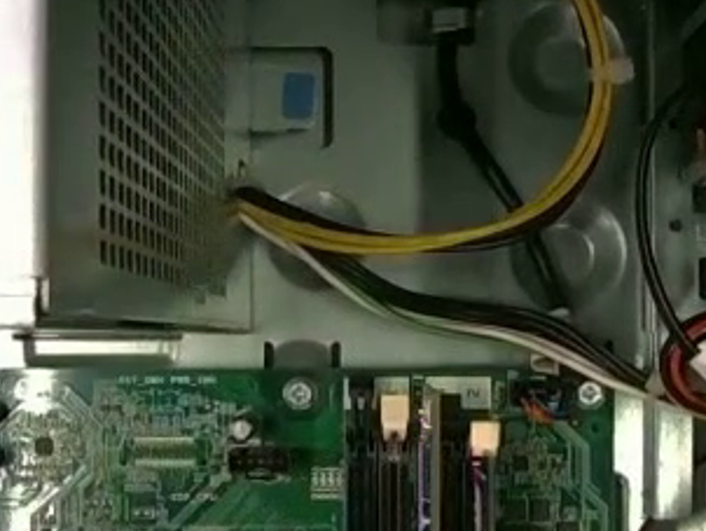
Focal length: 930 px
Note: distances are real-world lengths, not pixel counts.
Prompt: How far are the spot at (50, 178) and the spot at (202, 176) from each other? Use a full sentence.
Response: Measured point to point, the spot at (50, 178) and the spot at (202, 176) are 88 mm apart.

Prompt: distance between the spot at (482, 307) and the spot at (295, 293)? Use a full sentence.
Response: The estimated distance from the spot at (295, 293) to the spot at (482, 307) is 49 mm.

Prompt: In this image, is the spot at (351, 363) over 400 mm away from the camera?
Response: nope

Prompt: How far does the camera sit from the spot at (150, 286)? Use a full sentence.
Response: The image puts the spot at (150, 286) at a depth of 138 mm.

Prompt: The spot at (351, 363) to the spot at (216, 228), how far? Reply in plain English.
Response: Straight-line distance, the spot at (351, 363) to the spot at (216, 228): 62 mm.

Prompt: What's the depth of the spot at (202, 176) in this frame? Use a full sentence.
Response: The spot at (202, 176) lies at roughly 182 mm from the camera.

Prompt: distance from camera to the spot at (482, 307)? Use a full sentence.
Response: From the viewpoint of this photo, the spot at (482, 307) is 230 mm away.

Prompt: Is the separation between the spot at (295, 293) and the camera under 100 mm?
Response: nope

